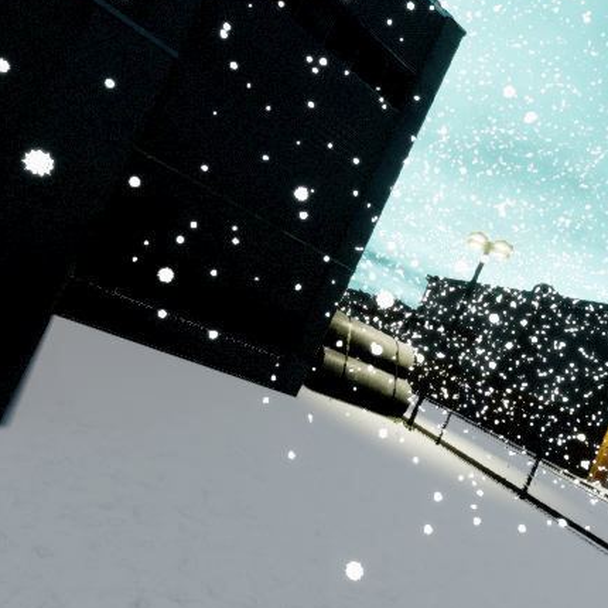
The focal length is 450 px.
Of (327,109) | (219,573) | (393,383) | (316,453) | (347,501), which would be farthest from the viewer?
(393,383)

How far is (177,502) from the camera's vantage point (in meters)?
5.75

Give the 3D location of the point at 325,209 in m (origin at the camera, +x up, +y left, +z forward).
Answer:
(3.28, -0.87, 16.07)

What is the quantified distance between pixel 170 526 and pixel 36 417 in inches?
106

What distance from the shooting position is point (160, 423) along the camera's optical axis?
826cm

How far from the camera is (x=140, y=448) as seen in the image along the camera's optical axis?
6.89m

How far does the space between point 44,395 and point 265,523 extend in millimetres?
3999

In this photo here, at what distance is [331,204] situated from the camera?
16.1 meters

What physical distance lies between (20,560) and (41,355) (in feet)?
20.2

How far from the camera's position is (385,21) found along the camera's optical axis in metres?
15.9

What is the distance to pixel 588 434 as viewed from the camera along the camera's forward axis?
36790mm

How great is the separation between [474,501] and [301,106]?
1339cm

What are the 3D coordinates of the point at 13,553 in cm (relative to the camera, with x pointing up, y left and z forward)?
(-204, 233, 393)

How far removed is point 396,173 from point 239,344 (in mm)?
8439

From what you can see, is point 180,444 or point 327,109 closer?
point 180,444

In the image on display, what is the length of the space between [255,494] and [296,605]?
241cm

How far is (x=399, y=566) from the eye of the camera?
638 centimetres

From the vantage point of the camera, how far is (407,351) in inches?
904

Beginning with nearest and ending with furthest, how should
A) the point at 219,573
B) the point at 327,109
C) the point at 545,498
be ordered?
the point at 219,573
the point at 327,109
the point at 545,498

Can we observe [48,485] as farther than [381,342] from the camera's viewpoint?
No

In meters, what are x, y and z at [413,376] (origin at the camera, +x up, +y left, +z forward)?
(-9.85, -14.95, 59.02)

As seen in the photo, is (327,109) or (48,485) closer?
(48,485)

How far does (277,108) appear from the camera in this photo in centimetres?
1491
